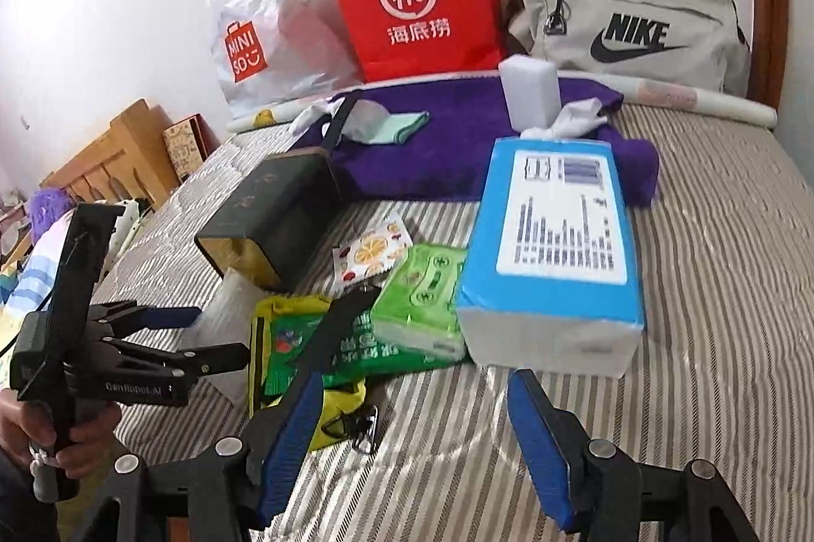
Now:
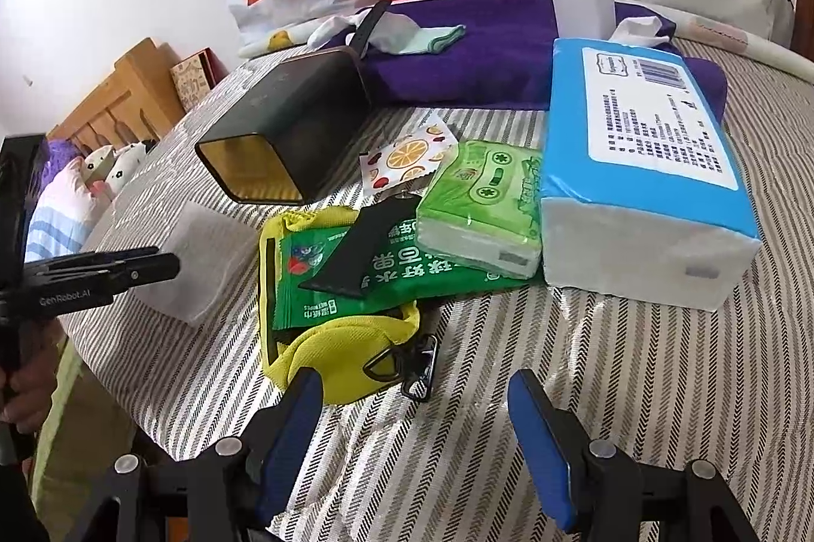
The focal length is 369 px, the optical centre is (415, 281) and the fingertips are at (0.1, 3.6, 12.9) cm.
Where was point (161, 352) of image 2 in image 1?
[171, 413]
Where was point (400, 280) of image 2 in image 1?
[360, 360]
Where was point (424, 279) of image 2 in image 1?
[377, 360]
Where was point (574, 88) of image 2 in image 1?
[499, 198]
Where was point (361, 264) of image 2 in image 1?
[331, 347]
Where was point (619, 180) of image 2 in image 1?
[518, 290]
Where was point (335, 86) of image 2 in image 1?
[311, 189]
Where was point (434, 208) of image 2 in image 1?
[383, 311]
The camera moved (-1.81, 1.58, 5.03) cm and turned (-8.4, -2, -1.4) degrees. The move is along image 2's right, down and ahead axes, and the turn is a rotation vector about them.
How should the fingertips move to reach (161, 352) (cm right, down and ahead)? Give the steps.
Same point in image 1: (171, 413)
Lens distortion: too large to triangulate
Depth by eye ≈ 20.0 cm
Right of the camera ≈ -16.9 cm
Down from the camera ≈ 4.7 cm
From the fingertips = (right, down, depth) - fingertips = (-16.9, 4.7, 20.0) - (0.1, 3.6, 12.9) = (-17.0, 1.1, 7.1) cm
Would the fingertips close on that exact spot? no
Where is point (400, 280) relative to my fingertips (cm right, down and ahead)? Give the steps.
Same point in image 1: (360, 360)
Lens distortion: small
Without the rotation = (360, 360) rotated by (8.4, 2, 1.4) degrees = (373, 303)
Shift in x = 373 - 400 = -27 px
Pixels from centre = 373 - 415 = -42 px
Depth = (focal length · move right - pixels from centre · move ahead) / shift = (369 · (-1.81) - (-42) · 5.03) / (-27) = (-667.89 - (-211.26)) / (-27) = -456.63 / (-27) = 16.9 cm
Right of the camera = (x - centre x) · depth / focal length = (400 - 415) · 16.9 / 369 = -0.7 cm
Down from the camera = (y - centre y) · depth / focal length = (280 - 281) · 16.9 / 369 = 0.0 cm
From the fingertips = (right, down, depth) - fingertips = (-0.7, 0.0, 16.9) - (0.1, 3.6, 12.9) = (-0.8, -3.6, 4.0) cm
Would the fingertips close on that exact spot? no
